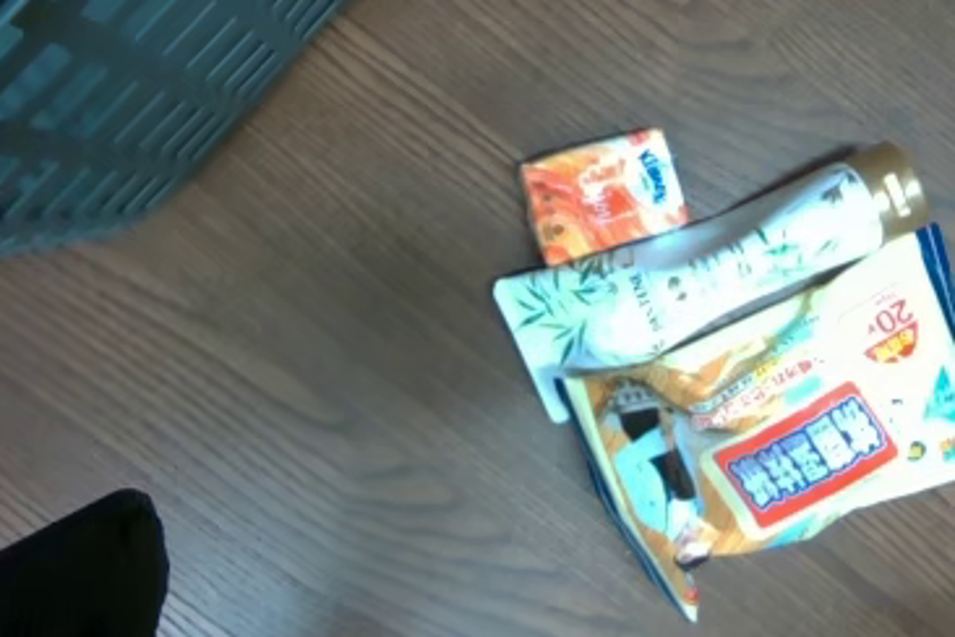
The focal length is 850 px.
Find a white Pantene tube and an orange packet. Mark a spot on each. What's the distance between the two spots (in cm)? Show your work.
White Pantene tube: pixel (604, 309), depth ≈ 41.1 cm
Orange packet: pixel (604, 189), depth ≈ 41.6 cm
Difference across the image ≈ 5.8 cm
Depth difference = 41.6 - 41.1 = 0.5 cm
Distance = √(difference across the image² + depth difference²) = √(5.8² + 0.5²) = 5.8 cm
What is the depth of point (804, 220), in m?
0.404
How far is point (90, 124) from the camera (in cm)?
27.8
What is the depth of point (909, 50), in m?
0.462
